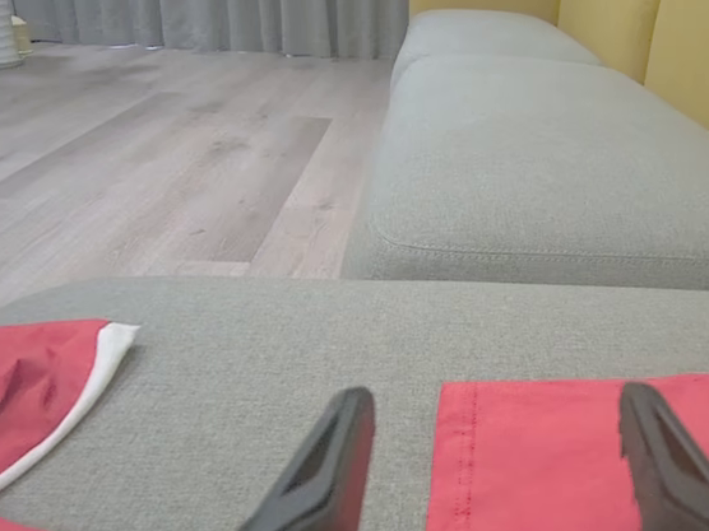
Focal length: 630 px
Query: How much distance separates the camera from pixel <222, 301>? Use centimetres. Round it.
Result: 44 centimetres.
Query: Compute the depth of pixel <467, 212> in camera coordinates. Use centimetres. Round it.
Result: 63 centimetres.
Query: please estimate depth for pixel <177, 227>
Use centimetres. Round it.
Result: 153 centimetres.
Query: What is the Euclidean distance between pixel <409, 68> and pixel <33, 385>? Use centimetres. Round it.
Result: 127 centimetres.
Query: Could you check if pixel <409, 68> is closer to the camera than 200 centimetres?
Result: Yep.
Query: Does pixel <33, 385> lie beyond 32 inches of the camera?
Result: Nope.
